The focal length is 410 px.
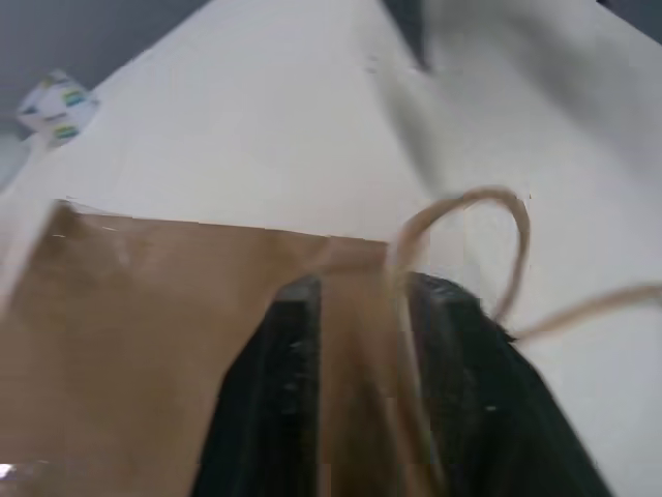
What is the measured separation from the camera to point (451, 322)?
0.074m

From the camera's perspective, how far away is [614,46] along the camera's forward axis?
204 millimetres

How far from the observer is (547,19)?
0.237 m

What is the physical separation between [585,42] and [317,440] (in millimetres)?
247

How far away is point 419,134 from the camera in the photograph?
0.778 ft

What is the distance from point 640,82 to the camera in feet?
0.611

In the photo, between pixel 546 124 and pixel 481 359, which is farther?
pixel 546 124

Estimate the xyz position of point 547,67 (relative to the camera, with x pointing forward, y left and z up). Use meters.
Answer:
(0.218, -0.117, 0.099)

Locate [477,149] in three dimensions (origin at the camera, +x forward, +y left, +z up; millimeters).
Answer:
(211, -76, 53)

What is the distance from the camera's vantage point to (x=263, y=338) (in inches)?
2.91

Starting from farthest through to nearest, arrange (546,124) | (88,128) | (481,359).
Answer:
(88,128)
(546,124)
(481,359)

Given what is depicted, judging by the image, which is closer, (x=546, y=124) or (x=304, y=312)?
(x=304, y=312)

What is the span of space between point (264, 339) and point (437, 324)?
1.29 inches

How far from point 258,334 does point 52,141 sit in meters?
0.645

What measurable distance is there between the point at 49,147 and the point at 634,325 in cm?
70.7

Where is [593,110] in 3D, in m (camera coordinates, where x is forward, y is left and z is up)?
(0.190, -0.123, 0.067)

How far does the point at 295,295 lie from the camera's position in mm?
86

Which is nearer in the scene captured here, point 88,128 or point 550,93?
point 550,93

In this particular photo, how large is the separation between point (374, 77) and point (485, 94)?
0.288ft

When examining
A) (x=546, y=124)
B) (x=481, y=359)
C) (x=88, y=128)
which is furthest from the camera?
(x=88, y=128)

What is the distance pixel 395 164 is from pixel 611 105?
10.6cm

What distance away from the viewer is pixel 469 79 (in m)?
0.242

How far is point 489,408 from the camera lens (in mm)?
61
